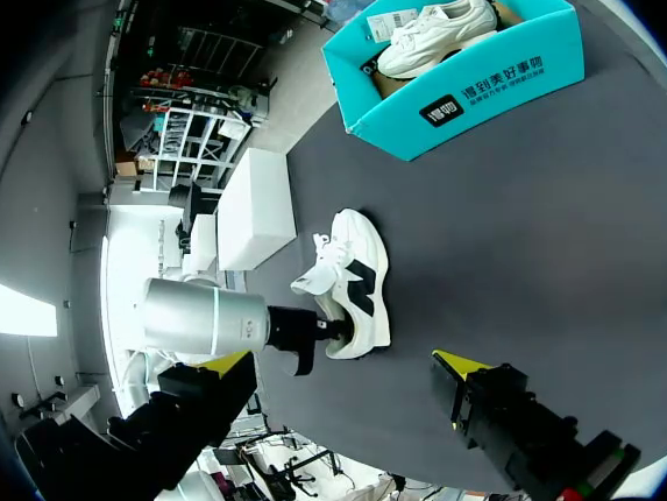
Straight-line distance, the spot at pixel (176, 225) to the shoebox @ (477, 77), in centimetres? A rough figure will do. That's roughly 508 centimetres.
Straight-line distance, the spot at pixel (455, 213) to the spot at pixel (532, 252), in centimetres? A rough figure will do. That's roughly 14 centimetres.
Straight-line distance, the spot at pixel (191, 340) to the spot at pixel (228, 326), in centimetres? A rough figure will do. That's roughly 6 centimetres.
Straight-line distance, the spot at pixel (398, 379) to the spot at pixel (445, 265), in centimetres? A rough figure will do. That's roughly 24 centimetres.
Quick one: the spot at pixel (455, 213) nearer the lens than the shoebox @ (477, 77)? no
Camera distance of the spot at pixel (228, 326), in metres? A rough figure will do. Somewhere near 0.29 metres.
